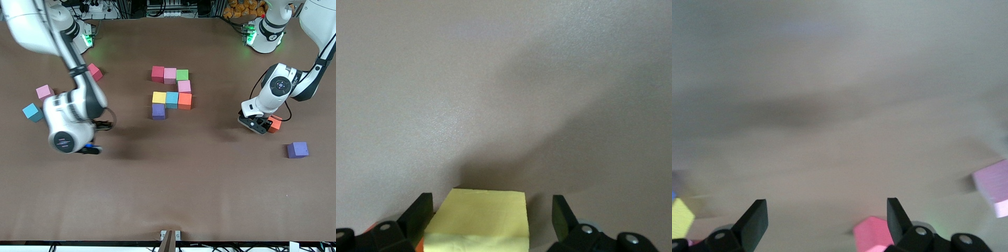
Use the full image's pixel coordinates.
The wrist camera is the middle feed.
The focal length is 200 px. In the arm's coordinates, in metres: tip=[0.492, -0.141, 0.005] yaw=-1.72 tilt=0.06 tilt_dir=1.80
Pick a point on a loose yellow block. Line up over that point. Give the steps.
Loose yellow block: at (478, 220)
Going straight down, the gripper lands at: (492, 205)
Offset right in the picture ≈ -0.005 m
Offset up in the picture ≈ 0.005 m (measured parallel to the ground, though from here the point appears below the landing spot)
Picture right, in the arm's axes = (cos(yaw), sin(yaw)) = (cos(-1.72), sin(-1.72)) = (-0.149, -0.989)
Picture up, in the arm's axes = (-sin(yaw), cos(yaw)) = (0.989, -0.149)
Move = offset right · picture right + offset up · picture up = -0.005 · (-0.149, -0.989) + 0.005 · (0.989, -0.149) = (0.006, 0.004) m
Goal = tip + move = (0.492, -0.141) + (0.006, 0.004) = (0.498, -0.137) m
Length of the move = √(0.006² + 0.004²) = 0.007 m
Lined up before the move (within 0.02 m)? 0.007 < 0.02, so yes
